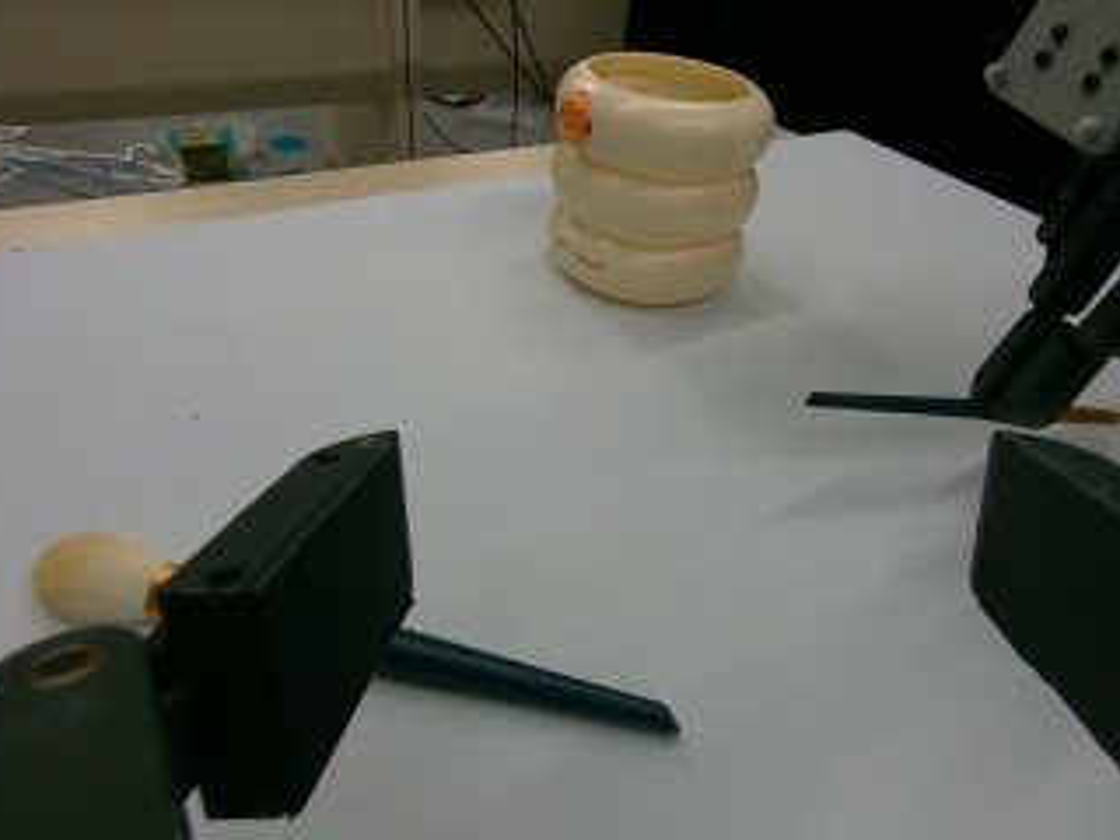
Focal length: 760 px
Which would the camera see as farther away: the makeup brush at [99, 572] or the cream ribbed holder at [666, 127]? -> The cream ribbed holder
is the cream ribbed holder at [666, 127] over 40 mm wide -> Yep
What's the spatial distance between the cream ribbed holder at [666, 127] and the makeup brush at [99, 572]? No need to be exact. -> 26 cm
